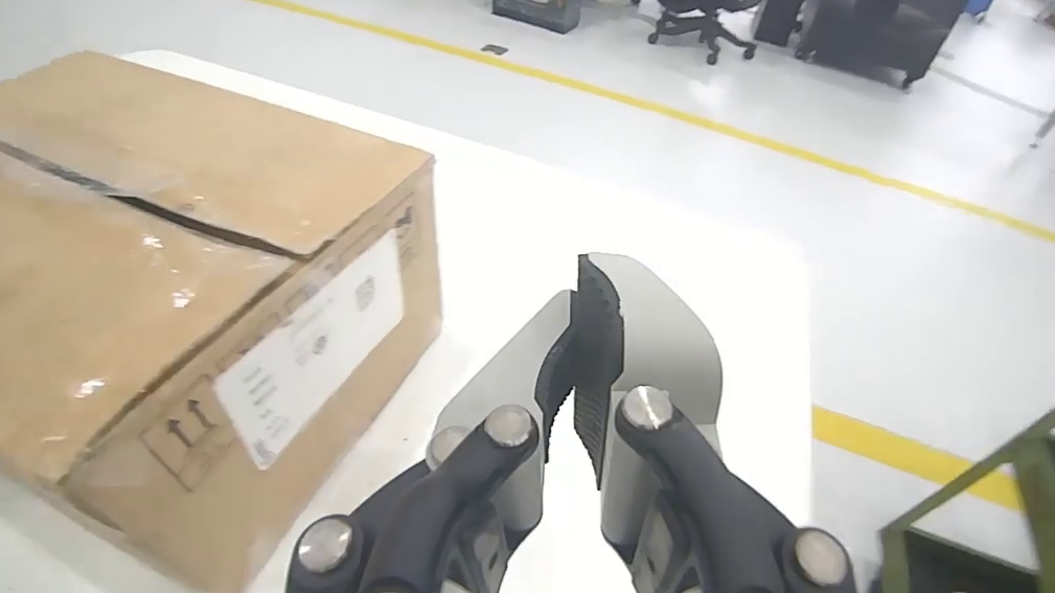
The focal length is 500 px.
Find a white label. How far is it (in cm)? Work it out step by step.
Pixel: (283, 380)
Endpoints: (235, 430), (399, 266)
Apparent span = √((399 − 235)² + (430 − 266)²) = 232 px
True span ≈ 12.4 cm
Depth = focal length × true span ÷ apparent span = 500 × 12.4 ÷ 232 = 26.7 cm
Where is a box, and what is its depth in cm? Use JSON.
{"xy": [186, 288], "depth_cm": 21.7}
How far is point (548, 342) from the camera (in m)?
0.110
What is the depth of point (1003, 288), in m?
1.743
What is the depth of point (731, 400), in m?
0.431
